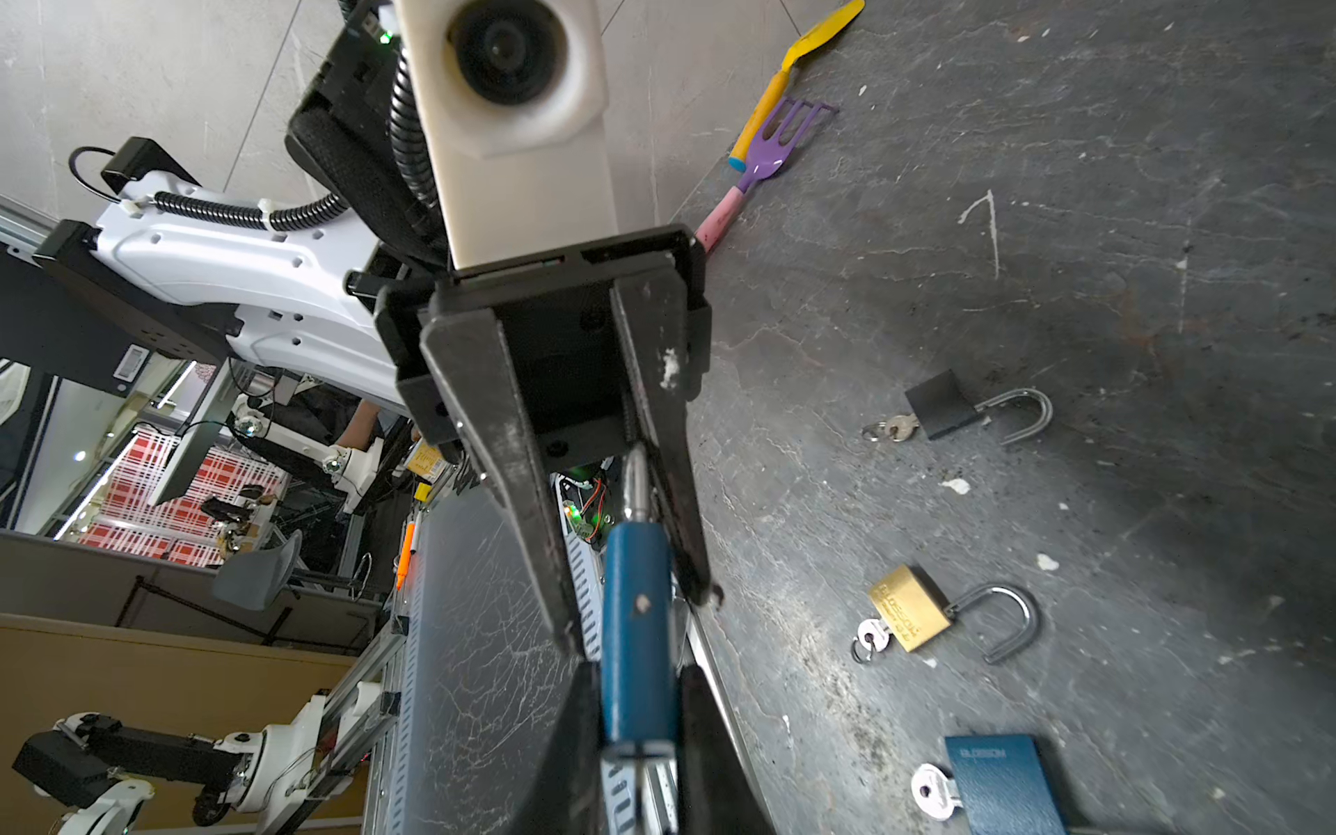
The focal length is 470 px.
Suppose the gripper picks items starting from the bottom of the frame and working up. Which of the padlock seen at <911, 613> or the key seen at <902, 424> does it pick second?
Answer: The key.
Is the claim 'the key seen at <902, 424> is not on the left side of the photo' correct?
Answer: Yes.
